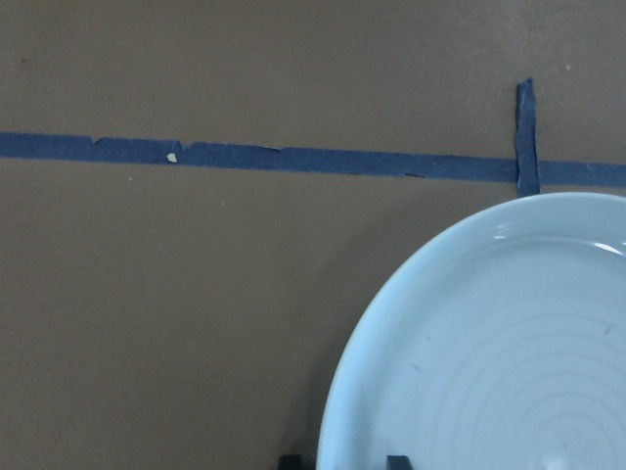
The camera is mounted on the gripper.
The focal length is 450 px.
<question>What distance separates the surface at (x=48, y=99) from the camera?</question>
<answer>17.0 cm</answer>
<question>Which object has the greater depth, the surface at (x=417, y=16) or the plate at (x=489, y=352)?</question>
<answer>the surface at (x=417, y=16)</answer>
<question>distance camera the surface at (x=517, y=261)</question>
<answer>16.5 cm</answer>
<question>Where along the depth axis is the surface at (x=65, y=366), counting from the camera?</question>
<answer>15.4 cm</answer>
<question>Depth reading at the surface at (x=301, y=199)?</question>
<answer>17.2 cm</answer>
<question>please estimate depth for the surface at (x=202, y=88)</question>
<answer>17.6 cm</answer>
